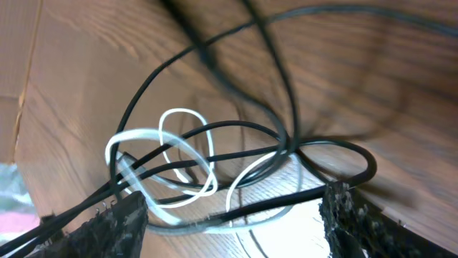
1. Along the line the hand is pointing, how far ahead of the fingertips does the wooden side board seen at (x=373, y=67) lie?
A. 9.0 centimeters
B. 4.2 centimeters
A
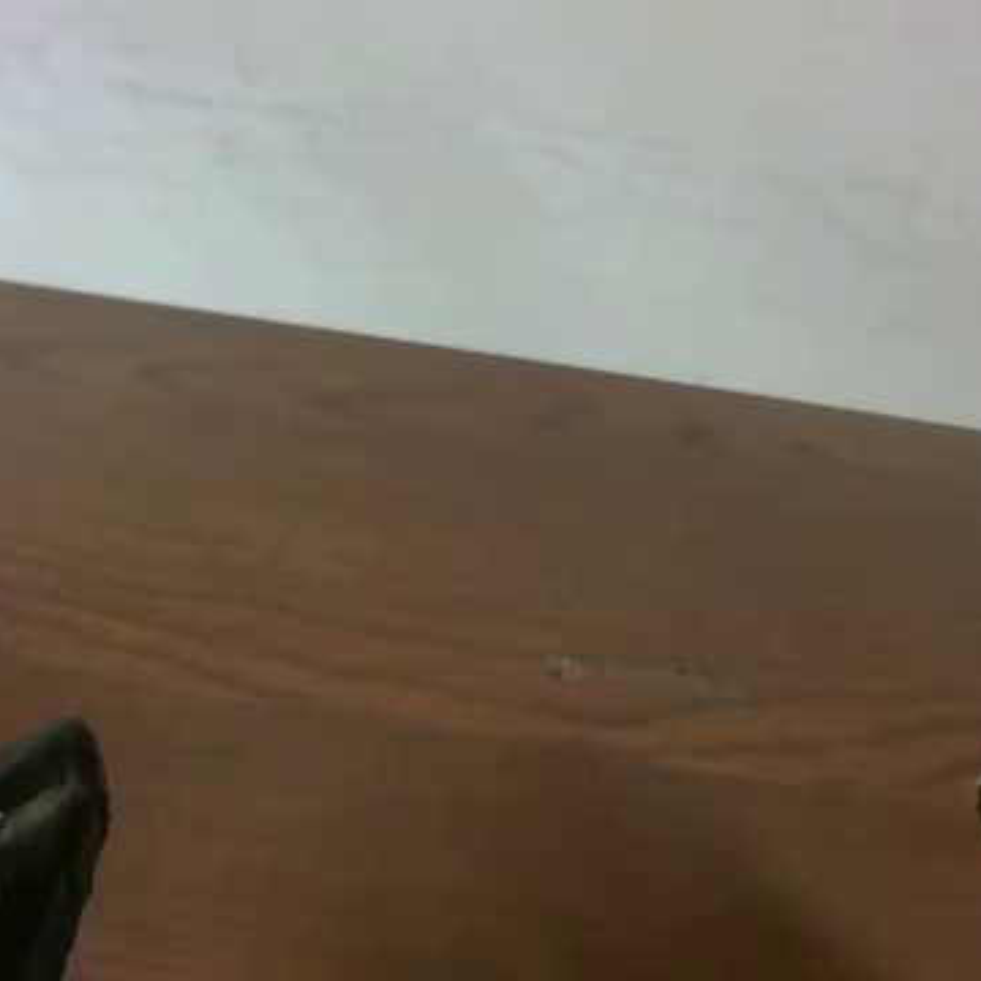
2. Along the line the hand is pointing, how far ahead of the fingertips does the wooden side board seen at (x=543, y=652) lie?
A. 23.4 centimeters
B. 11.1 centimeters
A
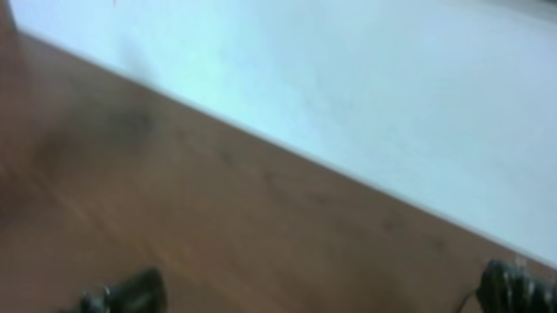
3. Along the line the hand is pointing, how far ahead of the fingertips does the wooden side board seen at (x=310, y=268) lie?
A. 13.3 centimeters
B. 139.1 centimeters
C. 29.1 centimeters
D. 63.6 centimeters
C
